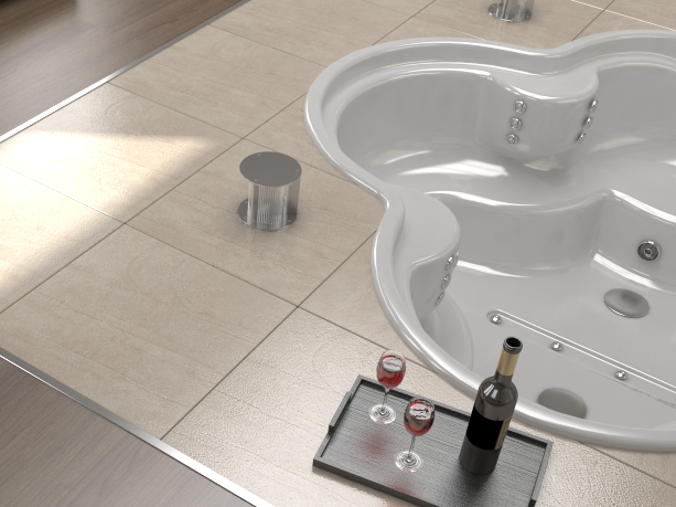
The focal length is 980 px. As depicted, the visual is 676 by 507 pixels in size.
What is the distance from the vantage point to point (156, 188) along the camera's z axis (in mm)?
2475

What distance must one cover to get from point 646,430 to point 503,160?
157 centimetres

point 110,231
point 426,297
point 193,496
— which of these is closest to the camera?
point 193,496

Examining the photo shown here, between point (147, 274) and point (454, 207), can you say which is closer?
point (147, 274)

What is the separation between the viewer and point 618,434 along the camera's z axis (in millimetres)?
1939

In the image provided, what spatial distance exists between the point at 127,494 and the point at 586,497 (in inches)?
33.3

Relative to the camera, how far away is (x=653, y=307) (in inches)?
131

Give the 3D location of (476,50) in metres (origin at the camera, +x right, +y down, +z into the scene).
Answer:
(0.44, -0.65, 3.26)

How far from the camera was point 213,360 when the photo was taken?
2008mm

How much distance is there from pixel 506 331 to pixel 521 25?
1.05 m

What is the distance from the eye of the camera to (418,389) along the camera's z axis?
2.01 m

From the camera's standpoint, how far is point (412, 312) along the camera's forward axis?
2278mm

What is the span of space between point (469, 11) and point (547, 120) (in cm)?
55

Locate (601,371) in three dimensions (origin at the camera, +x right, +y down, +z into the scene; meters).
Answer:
(0.81, 0.37, 3.08)

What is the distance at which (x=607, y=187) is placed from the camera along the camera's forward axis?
11.2 ft

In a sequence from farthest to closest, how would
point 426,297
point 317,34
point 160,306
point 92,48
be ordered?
point 317,34 → point 92,48 → point 426,297 → point 160,306

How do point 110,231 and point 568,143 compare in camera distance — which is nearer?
point 110,231

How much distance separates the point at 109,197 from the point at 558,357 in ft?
4.89

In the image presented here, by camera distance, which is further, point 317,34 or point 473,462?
point 317,34

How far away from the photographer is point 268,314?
84.3 inches

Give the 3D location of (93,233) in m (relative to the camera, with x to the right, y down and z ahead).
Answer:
(-0.58, -0.05, 2.30)

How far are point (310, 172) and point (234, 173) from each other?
0.20m

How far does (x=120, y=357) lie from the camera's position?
199 cm
